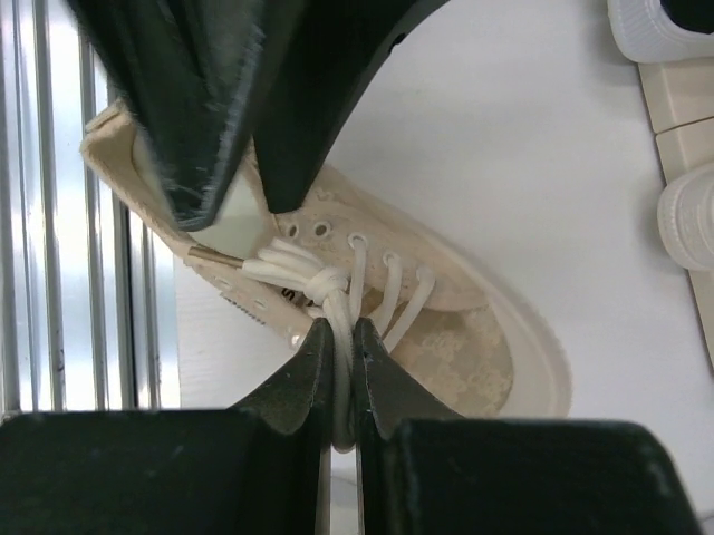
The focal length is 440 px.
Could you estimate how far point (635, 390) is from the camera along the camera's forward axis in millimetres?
383

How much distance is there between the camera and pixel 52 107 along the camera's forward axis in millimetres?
319

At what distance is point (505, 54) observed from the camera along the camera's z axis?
364mm

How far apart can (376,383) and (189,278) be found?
27.7 centimetres

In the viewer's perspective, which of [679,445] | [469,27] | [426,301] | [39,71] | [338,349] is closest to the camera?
[338,349]

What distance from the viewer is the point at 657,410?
1.267ft

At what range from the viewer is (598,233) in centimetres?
37.6

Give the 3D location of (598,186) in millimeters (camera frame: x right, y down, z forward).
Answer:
(210, -73, 376)

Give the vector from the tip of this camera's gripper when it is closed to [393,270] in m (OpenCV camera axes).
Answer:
(0.017, -0.020, 0.017)

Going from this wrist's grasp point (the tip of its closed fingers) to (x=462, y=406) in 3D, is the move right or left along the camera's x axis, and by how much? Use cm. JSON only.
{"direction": "right", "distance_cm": 4.5}

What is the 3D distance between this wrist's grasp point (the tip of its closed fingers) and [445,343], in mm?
44

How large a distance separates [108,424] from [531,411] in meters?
0.390

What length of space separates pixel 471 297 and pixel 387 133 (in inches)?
8.45

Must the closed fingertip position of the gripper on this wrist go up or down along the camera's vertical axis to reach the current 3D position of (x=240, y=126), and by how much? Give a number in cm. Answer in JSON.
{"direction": "up", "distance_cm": 5.6}

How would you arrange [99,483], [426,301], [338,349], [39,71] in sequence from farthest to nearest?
[39,71] → [426,301] → [338,349] → [99,483]

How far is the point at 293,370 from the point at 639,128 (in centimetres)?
41.5

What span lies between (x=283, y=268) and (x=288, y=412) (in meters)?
0.082

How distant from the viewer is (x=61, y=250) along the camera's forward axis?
321 mm

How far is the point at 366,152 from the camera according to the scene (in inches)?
13.74

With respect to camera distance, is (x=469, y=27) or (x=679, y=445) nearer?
(x=469, y=27)

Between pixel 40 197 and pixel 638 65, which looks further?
pixel 638 65

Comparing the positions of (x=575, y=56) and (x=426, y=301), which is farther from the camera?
(x=575, y=56)

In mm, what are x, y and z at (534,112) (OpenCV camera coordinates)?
(151, -135, 368)

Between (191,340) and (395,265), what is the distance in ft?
0.734

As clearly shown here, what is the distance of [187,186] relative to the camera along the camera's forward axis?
4.63 inches

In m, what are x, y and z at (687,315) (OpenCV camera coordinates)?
(0.298, 0.040, 0.389)

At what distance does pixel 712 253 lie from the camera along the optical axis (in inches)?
12.81
